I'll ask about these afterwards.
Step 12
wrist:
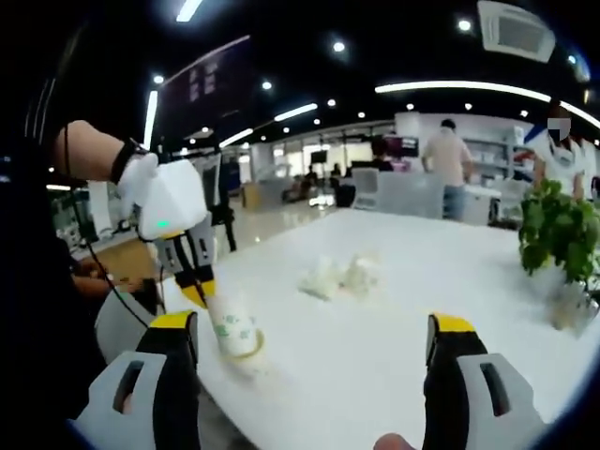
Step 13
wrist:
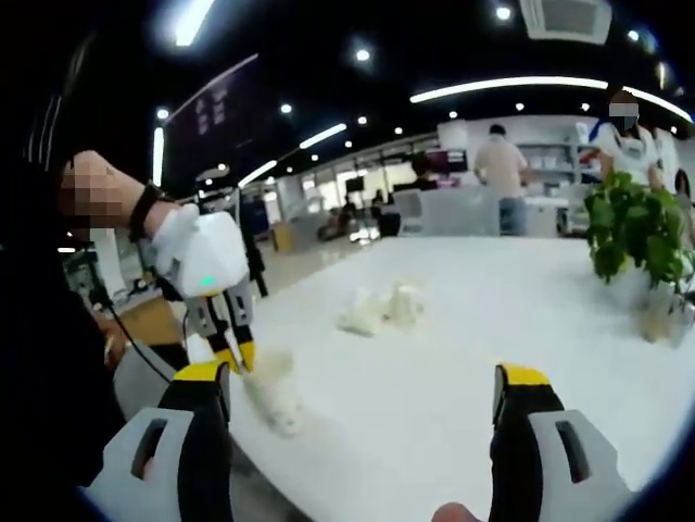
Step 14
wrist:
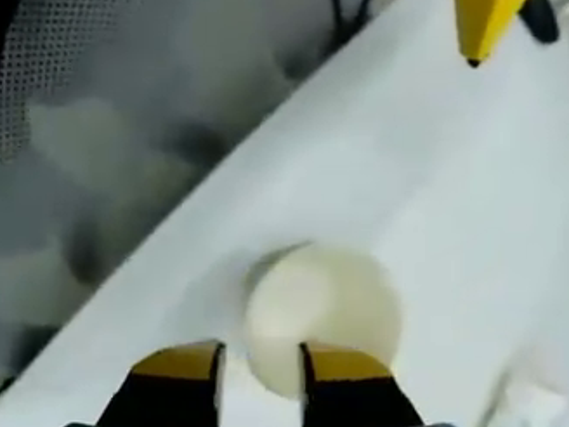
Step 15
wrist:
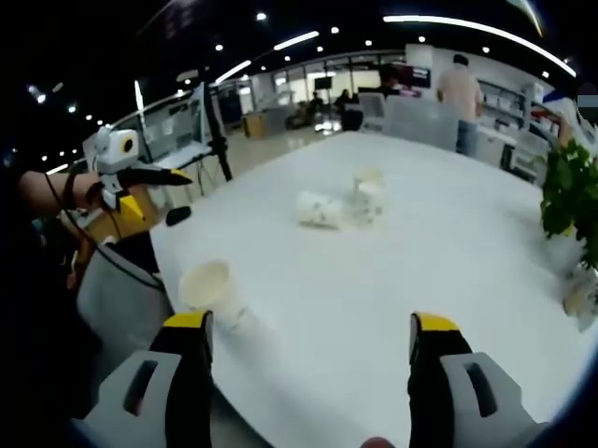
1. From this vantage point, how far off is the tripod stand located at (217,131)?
I'd estimate 69.6 cm.
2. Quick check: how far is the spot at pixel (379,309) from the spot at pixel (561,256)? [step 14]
I get 29.8 cm.
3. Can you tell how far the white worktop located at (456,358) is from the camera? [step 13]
34.1 cm, roughly.
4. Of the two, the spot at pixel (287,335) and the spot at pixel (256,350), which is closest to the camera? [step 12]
The spot at pixel (256,350) is nearer the lens.
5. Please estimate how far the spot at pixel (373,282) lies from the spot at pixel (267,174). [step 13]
Estimated: 570.4 cm.
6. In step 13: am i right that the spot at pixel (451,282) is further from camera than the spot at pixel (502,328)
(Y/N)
Y
